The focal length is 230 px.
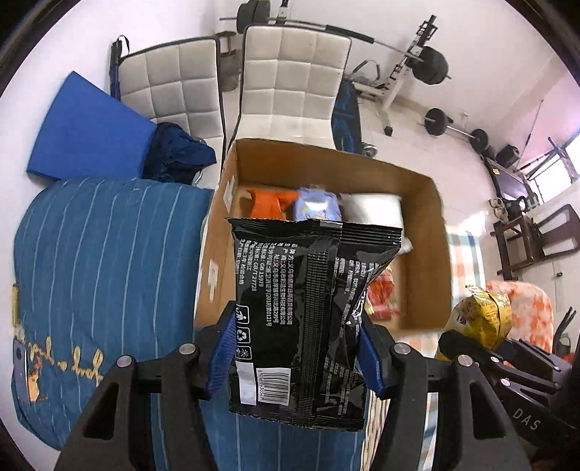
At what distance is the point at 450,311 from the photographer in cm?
24.6

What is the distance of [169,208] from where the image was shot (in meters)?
0.35

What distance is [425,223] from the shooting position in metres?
0.34

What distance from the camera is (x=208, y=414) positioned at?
0.25 metres

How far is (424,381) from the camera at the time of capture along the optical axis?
0.05 meters

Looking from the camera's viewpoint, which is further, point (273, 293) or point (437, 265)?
point (437, 265)

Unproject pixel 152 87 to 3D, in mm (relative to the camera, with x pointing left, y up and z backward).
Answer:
(465, 510, -540)

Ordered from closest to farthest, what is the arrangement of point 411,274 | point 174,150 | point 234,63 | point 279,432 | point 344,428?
point 344,428, point 279,432, point 411,274, point 174,150, point 234,63

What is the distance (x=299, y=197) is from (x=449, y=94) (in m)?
2.34

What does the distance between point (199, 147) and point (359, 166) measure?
1.991 ft

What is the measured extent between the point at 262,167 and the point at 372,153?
1209mm

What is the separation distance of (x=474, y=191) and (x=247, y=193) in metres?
2.17

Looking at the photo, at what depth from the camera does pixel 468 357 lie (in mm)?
58

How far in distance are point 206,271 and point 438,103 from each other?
2.52m

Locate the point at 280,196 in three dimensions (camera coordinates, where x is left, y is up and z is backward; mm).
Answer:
(13, 55, -321)

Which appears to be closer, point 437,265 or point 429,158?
point 437,265

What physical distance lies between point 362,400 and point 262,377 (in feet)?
0.16

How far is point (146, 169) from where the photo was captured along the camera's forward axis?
2.041ft

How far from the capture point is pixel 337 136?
1238 mm

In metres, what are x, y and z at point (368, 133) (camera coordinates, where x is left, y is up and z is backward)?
(-0.587, 0.779, -1.514)

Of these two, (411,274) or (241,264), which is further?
(411,274)

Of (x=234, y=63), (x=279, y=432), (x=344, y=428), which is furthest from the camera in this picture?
(x=234, y=63)

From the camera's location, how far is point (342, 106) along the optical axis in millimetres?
1307
